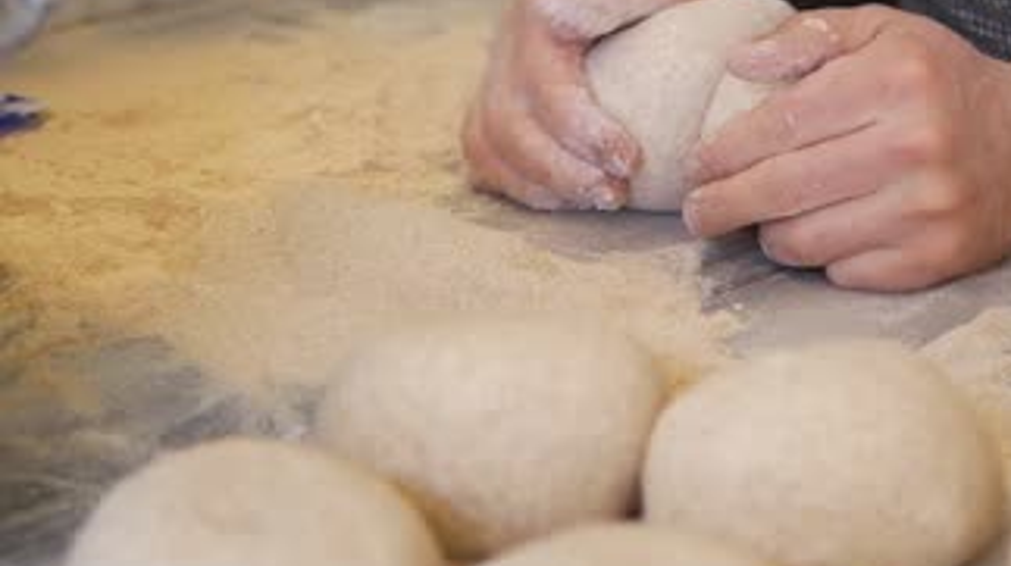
1. Check which of the surface at x=61, y=176 and the ball of dough seen at x=831, y=470 is farther from the camera.
the surface at x=61, y=176
2. Check which of the surface at x=389, y=136 and the surface at x=402, y=395 is farther from the camera.
the surface at x=389, y=136
3. What distance is the surface at x=978, y=508 from the camera at? No need to be exact.
103 centimetres
4. What is the true 3D distance from the ball of dough seen at x=831, y=470 to the surface at x=61, y=176? No need to be exact.
49 centimetres
